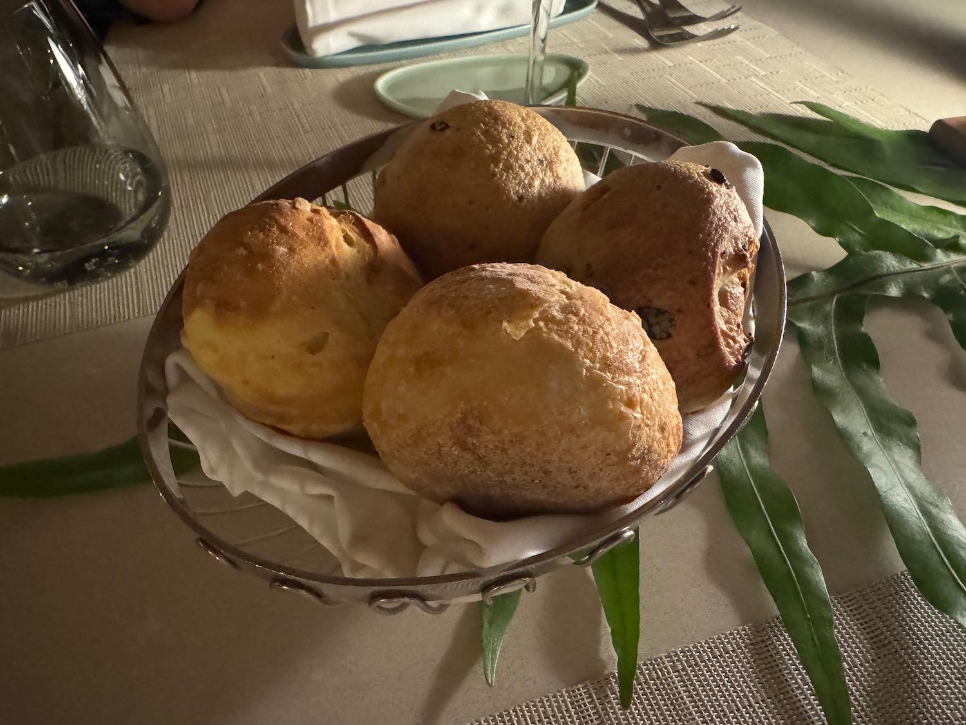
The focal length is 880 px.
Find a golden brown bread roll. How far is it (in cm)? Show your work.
Pixel: (520, 394)
Edges: (369, 368), (679, 423)
Size in the image = sqrt((679 - 369)**2 + (423 - 368)**2) = 315 px
Real size ~ 7.7 cm
Depth = focal length * real size / size in the image = 880 * 7.7 / 315 = 21.5 cm
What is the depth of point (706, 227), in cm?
24.7
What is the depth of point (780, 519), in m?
0.30
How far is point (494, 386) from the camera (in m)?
0.21
